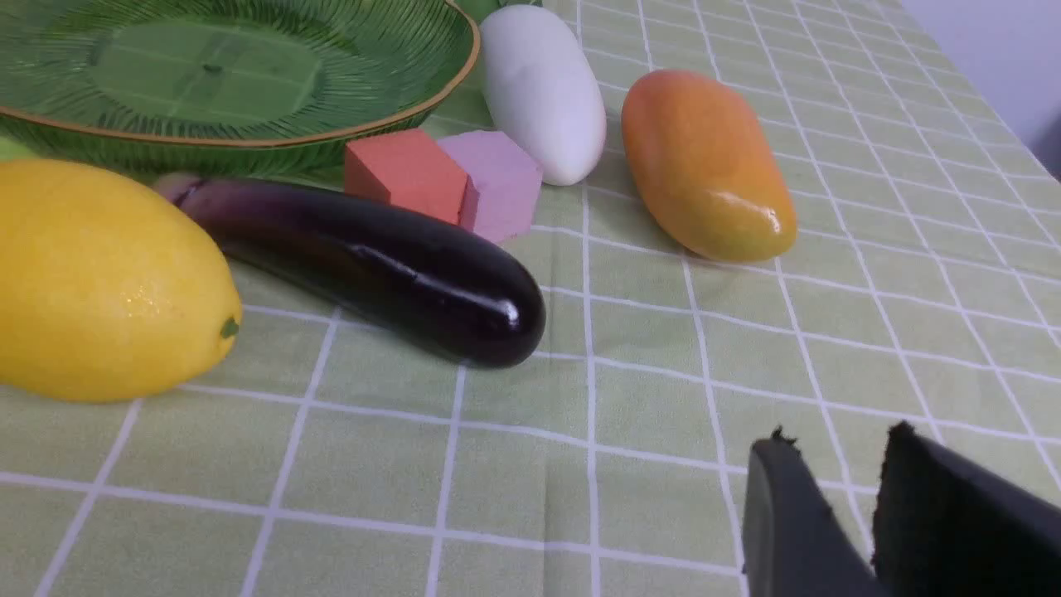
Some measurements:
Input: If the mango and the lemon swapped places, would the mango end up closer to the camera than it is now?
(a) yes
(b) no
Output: a
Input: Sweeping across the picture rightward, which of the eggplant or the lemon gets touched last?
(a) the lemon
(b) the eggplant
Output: b
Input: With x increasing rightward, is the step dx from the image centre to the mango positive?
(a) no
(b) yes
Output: b
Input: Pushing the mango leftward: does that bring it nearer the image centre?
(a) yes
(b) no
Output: a
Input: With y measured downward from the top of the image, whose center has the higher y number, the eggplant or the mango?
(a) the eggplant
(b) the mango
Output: a
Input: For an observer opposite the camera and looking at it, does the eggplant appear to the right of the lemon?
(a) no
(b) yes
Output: a
